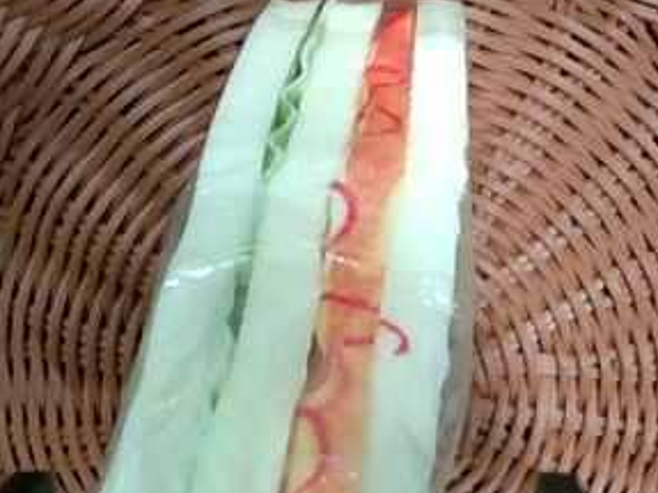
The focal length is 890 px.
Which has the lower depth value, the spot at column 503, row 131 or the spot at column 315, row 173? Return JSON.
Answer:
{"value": "spot at column 315, row 173"}
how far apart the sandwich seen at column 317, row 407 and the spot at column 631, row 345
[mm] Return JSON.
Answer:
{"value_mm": 116}
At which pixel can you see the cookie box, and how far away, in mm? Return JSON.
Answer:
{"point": null, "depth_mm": null}
